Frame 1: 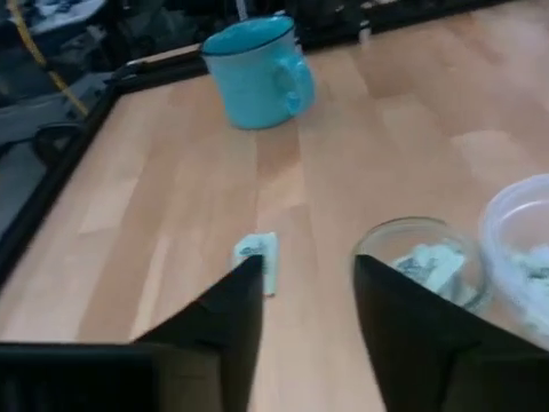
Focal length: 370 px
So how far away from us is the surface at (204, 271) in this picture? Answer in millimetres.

294 millimetres

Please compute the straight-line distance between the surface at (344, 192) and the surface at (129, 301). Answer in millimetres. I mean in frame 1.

200 millimetres

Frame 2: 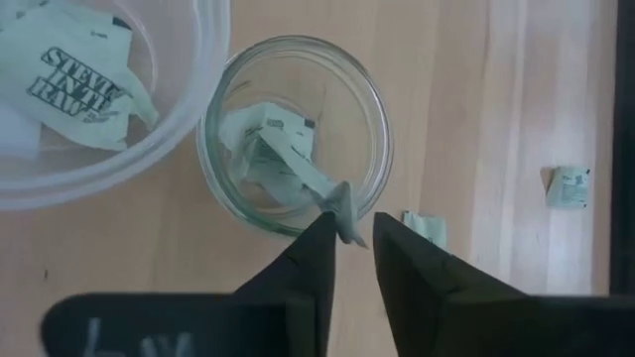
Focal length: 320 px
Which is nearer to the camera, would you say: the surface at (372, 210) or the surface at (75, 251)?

the surface at (75, 251)

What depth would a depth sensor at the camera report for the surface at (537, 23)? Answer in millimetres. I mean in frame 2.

254 millimetres

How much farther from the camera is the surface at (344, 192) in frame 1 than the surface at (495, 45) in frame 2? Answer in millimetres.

100 millimetres

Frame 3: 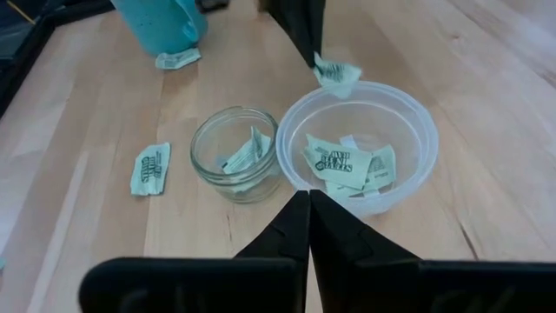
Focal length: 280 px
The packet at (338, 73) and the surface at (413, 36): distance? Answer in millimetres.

138 millimetres

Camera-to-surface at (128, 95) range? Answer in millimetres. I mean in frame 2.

116 millimetres

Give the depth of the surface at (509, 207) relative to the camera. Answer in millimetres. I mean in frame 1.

217 millimetres

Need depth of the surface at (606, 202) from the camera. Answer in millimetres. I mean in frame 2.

299 millimetres

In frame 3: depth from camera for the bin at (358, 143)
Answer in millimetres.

242 millimetres

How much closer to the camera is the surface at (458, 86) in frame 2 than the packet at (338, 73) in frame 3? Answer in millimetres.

48 millimetres

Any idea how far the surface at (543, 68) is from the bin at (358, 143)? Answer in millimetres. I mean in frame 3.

197 millimetres

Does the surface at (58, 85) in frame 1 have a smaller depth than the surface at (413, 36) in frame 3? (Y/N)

N

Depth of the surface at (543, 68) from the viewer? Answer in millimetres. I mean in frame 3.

263 millimetres

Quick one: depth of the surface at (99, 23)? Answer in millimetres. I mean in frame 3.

510 millimetres

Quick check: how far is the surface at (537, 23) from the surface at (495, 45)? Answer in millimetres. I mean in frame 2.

61 millimetres

